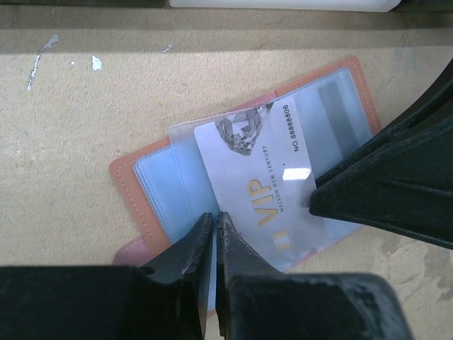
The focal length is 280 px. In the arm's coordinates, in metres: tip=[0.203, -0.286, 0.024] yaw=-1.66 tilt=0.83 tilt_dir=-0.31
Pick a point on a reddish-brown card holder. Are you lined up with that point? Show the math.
Reddish-brown card holder: pixel (157, 191)
Going straight down, the gripper lands at: (210, 215)
Error right in the image: about -0.029 m
Error up in the image: about 0.014 m
Image right, in the arm's axes = (cos(yaw), sin(yaw)) = (cos(-1.66), sin(-1.66)) = (-0.089, -0.996)
Image up, in the arm's axes = (-sin(yaw), cos(yaw)) = (0.996, -0.089)
Move = error right * image right + error up * image up = -0.029 * (-0.089, -0.996) + 0.014 * (0.996, -0.089) = (0.017, 0.028) m
Goal = tip + move = (0.203, -0.286) + (0.017, 0.028) = (0.220, -0.258) m
Distance to move = sqrt(0.017^2 + 0.028^2) = 0.033 m
Lined up (within 0.02 m)? 0.033 >= 0.02, so no
